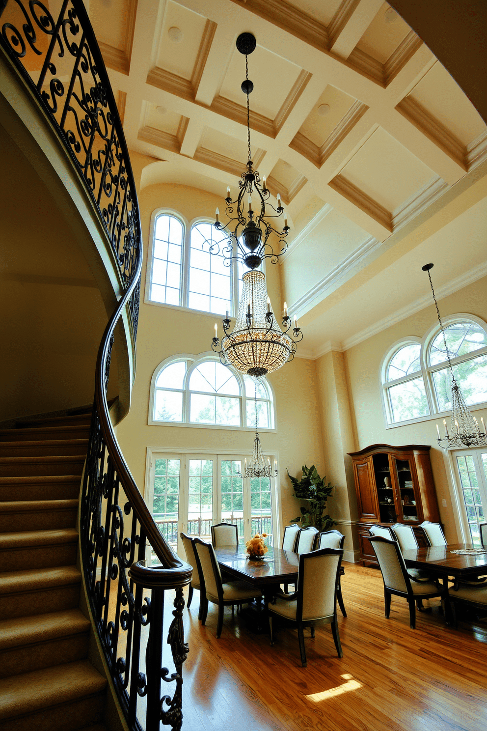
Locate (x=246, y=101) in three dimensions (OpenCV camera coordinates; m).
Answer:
(0.05, -4.21, 6.16)

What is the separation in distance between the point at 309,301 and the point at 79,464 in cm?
613

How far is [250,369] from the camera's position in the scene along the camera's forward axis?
14.2ft

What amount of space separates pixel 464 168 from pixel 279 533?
23.6 ft

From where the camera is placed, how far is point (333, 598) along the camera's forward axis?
3689 millimetres

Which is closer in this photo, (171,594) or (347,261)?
(171,594)

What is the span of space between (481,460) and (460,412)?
52.7 inches

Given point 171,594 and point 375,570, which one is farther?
point 375,570

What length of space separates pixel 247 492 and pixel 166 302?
4.34 metres

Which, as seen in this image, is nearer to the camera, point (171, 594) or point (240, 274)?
point (171, 594)

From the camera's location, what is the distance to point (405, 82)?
15.9 feet

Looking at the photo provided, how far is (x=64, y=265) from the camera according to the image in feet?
11.7

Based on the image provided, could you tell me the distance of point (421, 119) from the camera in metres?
5.14

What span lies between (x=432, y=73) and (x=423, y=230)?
6.32 ft

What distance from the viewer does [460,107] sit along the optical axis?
4.95 m

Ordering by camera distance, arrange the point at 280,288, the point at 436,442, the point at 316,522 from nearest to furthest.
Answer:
the point at 436,442
the point at 316,522
the point at 280,288

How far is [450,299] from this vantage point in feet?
23.2

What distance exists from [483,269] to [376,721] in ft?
21.0

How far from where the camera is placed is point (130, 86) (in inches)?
227

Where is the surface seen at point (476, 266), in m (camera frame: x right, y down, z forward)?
(3.95, -1.68, 6.54)

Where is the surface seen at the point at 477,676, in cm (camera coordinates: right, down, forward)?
(186, 247, 307)

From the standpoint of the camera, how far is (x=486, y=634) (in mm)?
3926

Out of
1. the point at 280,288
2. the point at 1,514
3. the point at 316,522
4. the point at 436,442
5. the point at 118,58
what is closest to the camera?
the point at 1,514
